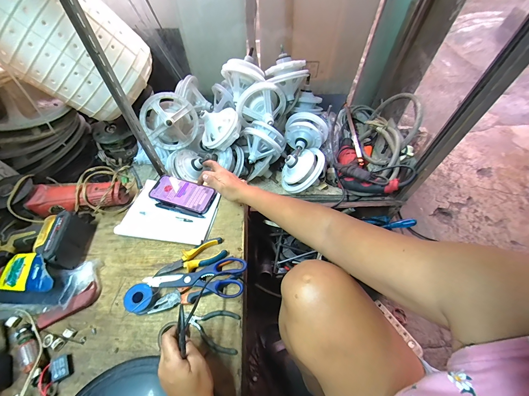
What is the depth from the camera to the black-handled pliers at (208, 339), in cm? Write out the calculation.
Opposite edges: (190, 319), (240, 318)
Physical size across the view: about 9.8 cm
Size in the image = sqrt((240 - 190)^2 + (319 - 318)^2) = 50 px
Focal length: about 240 px
Distance from the camera = focal length * physical size / size in the image = 240 * 9.8 / 50 = 47.0 cm
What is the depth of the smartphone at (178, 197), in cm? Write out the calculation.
Opposite edges: (154, 185), (212, 203)
Physical size across the view: about 15.8 cm
Size in the image = sqrt((212 - 154)^2 + (203 - 185)^2) = 61 px
Distance from the camera = focal length * physical size / size in the image = 240 * 15.8 / 61 = 62.2 cm
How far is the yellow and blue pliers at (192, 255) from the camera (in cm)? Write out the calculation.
Opposite edges: (159, 269), (222, 242)
Physical size across the view: about 15.0 cm
Size in the image = sqrt((222 - 159)^2 + (269 - 242)^2) = 69 px
Distance from the camera = focal length * physical size / size in the image = 240 * 15.0 / 69 = 52.2 cm
